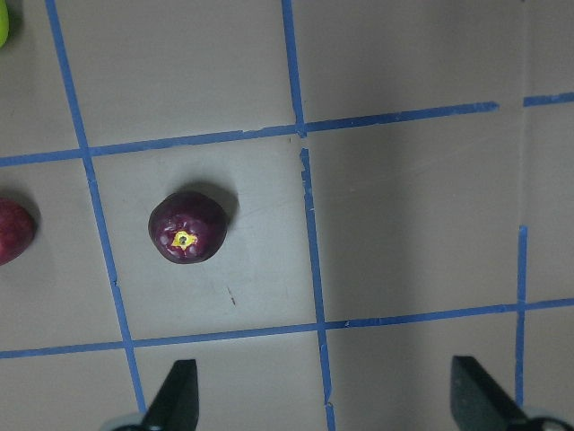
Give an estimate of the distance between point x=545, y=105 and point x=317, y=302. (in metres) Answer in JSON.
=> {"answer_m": 0.329}
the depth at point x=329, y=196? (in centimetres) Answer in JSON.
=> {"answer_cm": 46.6}
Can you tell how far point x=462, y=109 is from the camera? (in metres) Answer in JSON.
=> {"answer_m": 0.440}
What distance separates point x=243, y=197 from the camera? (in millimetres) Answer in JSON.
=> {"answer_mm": 468}
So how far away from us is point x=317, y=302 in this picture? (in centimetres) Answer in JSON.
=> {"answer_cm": 49.8}
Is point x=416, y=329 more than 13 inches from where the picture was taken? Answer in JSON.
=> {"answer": true}
